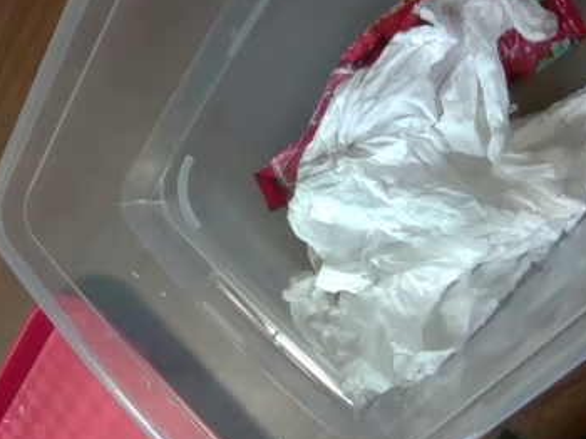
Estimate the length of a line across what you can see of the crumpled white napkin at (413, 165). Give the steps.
Actual size ≈ 10.0 cm
Edge pixels: (335, 93), (525, 270)
Size in pixels = √((525 - 335)² + (270 - 93)²) = 260 px
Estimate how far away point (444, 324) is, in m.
0.21
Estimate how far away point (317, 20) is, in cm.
24.7
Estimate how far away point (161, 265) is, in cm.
31.0
